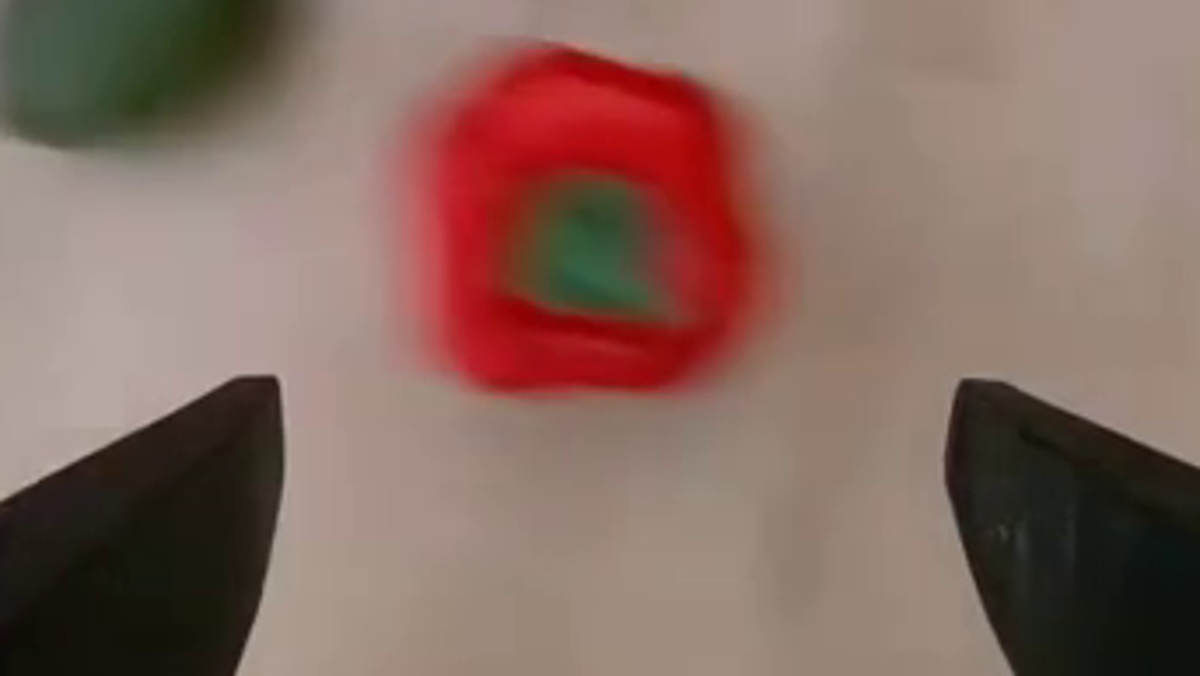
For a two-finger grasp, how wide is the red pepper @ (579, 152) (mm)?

I'd estimate 62 mm.

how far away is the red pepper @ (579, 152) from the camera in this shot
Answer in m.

Roughly 0.216 m from the viewpoint.

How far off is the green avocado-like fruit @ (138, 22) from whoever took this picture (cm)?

About 24.5 cm.

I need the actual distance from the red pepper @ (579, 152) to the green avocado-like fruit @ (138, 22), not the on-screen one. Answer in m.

The distance is about 0.103 m.

